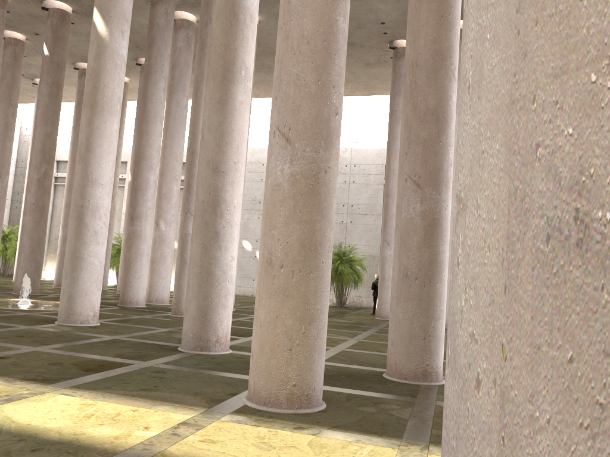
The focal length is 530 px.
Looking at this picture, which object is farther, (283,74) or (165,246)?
(165,246)

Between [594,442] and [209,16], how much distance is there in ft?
52.3

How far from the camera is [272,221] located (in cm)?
551

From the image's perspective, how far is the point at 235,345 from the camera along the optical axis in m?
9.68

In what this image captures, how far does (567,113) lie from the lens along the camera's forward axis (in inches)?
42.0

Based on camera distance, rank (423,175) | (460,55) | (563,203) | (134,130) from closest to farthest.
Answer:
1. (563,203)
2. (423,175)
3. (460,55)
4. (134,130)

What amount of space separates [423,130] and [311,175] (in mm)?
2820

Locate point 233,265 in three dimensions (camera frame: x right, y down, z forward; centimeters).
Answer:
(-119, 62, 884)

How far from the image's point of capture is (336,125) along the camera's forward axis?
5.70m

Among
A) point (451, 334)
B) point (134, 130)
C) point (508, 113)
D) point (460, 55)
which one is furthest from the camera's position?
point (134, 130)

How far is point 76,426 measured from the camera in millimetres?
4306

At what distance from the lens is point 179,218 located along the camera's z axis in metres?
30.3

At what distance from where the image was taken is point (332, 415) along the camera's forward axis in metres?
5.24

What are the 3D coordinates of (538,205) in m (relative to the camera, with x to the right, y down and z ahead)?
(0.48, -0.05, 1.09)

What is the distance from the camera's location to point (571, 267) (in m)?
1.03

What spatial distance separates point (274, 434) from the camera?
4.50 metres

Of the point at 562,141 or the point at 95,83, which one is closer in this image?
the point at 562,141

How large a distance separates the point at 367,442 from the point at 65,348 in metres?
5.39

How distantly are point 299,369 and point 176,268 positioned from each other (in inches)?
395

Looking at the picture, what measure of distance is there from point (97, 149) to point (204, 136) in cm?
351

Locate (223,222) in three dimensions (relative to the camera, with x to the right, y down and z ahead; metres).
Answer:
(-1.35, -0.10, 8.68)

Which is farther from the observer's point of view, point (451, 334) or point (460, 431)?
point (451, 334)

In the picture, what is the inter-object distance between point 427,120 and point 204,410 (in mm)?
4976
